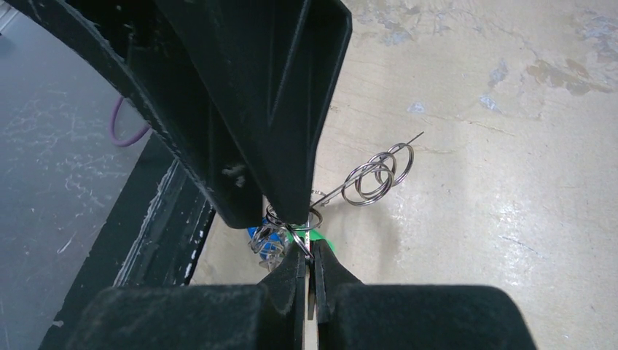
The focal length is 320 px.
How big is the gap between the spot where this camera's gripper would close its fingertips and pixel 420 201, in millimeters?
164

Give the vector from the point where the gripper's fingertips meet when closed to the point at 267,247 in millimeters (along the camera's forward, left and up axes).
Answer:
(133, 40, -34)

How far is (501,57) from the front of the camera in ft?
1.11

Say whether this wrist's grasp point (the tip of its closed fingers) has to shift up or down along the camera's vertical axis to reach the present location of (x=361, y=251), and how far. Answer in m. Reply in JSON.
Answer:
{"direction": "down", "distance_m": 0.035}

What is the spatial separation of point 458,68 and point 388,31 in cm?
10.0

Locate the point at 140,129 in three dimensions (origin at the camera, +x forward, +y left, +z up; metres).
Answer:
(0.374, 0.208, 0.060)

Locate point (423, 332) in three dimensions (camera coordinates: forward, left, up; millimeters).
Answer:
(31, -11, -15)

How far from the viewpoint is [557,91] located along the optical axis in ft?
1.00

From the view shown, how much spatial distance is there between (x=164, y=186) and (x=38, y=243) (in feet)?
0.46

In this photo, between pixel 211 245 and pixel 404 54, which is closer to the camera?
pixel 211 245

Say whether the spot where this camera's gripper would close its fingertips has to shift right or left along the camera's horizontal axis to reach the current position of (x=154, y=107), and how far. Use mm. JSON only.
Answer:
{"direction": "left", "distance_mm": 48}

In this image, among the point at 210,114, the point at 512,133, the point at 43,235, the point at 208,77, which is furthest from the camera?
the point at 43,235

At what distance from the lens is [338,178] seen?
307 millimetres

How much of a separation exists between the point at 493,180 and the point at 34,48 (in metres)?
0.67

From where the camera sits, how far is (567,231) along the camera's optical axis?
24.8cm

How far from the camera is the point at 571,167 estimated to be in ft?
0.89

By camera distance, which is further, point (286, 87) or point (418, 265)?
point (418, 265)

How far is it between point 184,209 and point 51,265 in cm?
14.1

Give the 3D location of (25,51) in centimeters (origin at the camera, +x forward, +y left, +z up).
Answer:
(49.6, 45.8, 20.3)

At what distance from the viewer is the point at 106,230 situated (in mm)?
318

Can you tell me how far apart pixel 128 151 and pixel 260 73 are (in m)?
0.33

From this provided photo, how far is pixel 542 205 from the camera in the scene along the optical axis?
0.856 ft

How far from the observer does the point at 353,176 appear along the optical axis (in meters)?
0.30

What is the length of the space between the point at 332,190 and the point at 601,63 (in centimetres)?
29.8

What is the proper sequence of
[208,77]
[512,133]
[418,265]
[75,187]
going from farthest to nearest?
[75,187]
[512,133]
[418,265]
[208,77]

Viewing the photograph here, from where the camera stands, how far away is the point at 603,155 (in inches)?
10.65
